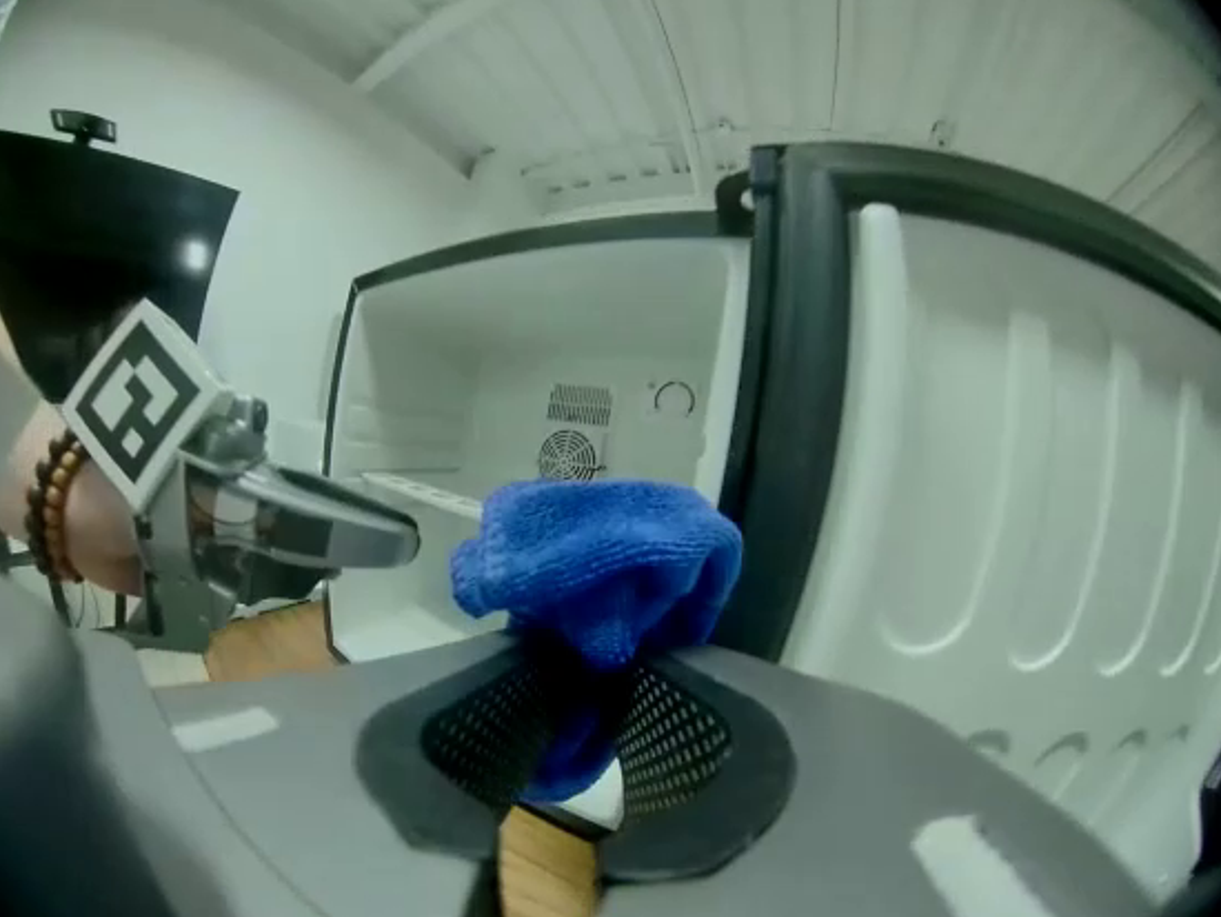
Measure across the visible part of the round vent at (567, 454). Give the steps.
Actual size ~ 7.6 cm
Edges: (540, 453), (596, 456)
Size in pixels = sqrt((596 - 540)**2 + (456 - 453)**2) = 56 px
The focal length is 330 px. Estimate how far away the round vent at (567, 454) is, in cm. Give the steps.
Distance from the camera = focal length * actual size / size in pixels = 330 * 7.6 / 56 = 44.8 cm
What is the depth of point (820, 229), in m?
0.096
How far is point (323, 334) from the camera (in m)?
1.313
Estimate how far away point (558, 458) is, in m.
0.429
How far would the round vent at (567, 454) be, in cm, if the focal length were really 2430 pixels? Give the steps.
Distance from the camera = focal length * actual size / size in pixels = 2430 * 7.6 / 56 = 329.8 cm
